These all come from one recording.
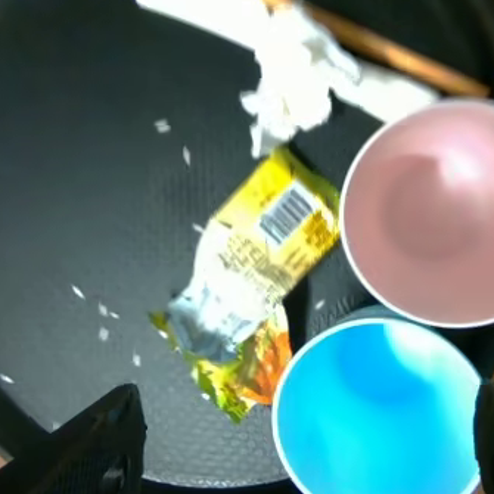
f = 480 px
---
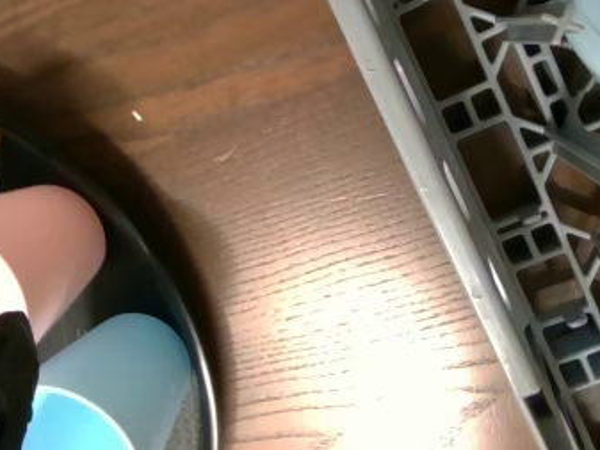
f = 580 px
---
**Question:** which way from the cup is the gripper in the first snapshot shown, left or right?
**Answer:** left

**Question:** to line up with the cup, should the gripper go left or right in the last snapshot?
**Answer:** left

